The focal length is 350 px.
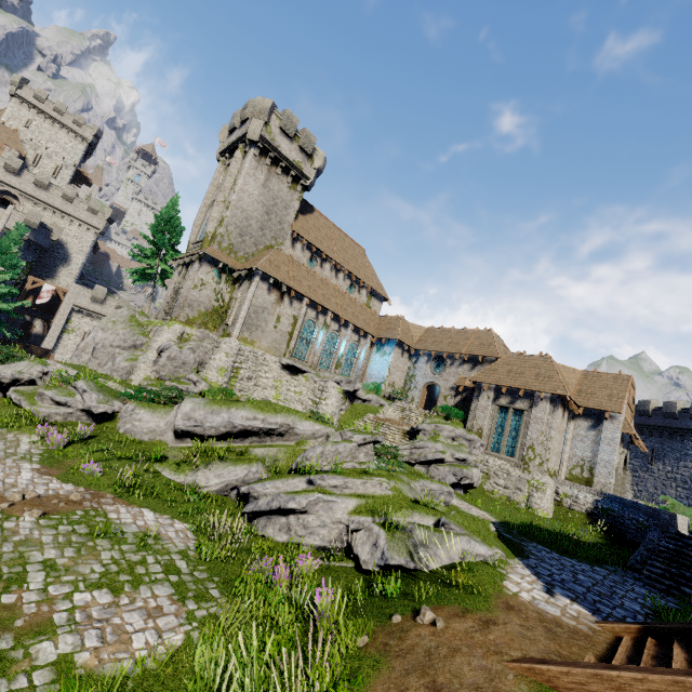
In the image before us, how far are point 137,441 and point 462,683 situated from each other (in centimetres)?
1506

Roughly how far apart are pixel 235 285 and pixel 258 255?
3.42m

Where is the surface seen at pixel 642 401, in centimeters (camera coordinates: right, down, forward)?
(3463, 650, 4038)

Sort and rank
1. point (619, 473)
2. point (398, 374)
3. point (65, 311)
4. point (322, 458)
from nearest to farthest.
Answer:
point (322, 458), point (619, 473), point (398, 374), point (65, 311)

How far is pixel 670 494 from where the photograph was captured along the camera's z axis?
35844 mm

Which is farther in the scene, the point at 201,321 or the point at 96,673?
the point at 201,321

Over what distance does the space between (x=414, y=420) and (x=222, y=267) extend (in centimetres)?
1991

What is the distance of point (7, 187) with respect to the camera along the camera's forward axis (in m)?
44.2

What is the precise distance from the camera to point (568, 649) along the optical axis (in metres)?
5.90

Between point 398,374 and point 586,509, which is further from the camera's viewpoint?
point 398,374

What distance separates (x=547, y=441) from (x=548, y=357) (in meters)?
6.66

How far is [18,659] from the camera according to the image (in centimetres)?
481

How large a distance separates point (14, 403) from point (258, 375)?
14028 mm

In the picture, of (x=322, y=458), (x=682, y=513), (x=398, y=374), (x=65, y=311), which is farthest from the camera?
(x=65, y=311)

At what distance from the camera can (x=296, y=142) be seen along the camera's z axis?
103 feet

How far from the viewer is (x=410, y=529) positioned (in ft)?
31.8

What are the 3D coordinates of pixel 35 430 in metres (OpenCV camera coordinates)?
(-12.35, 3.37, 13.75)

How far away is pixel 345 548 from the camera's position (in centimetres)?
1077

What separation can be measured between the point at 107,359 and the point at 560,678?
30.5 meters

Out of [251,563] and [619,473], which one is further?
[619,473]

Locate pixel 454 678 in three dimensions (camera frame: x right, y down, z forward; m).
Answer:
(1.65, 5.04, 5.24)

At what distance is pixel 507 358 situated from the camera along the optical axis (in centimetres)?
2800

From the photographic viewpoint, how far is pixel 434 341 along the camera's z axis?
1406 inches
